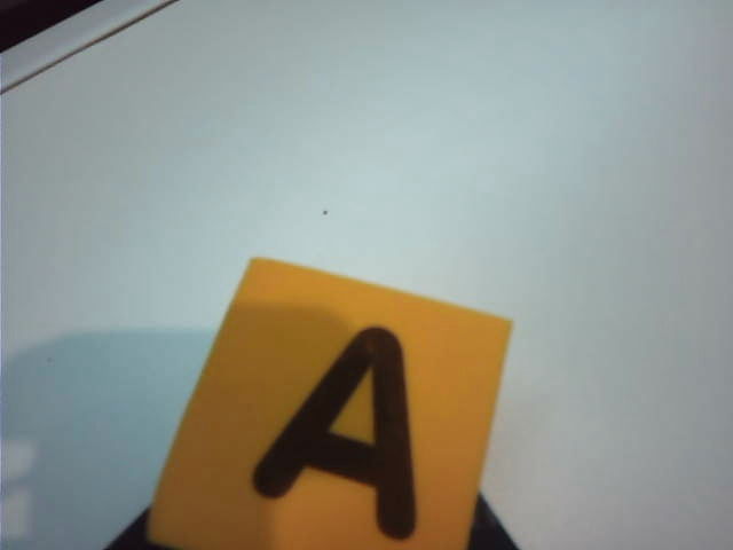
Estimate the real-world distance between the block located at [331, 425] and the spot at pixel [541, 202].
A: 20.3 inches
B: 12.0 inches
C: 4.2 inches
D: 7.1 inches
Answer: C
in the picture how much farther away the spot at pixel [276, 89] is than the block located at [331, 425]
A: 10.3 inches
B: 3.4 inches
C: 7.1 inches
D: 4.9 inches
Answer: B
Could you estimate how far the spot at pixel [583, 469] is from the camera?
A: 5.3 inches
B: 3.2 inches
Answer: A
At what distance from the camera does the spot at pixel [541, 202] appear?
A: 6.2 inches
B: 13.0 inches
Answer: A
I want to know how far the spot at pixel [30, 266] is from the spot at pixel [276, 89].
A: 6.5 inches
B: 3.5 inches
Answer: B
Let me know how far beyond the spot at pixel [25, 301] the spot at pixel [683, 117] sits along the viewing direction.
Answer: 0.9 inches
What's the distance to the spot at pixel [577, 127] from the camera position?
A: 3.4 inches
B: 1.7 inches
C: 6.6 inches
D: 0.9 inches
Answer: C
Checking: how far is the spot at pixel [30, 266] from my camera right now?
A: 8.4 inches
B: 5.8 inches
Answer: B
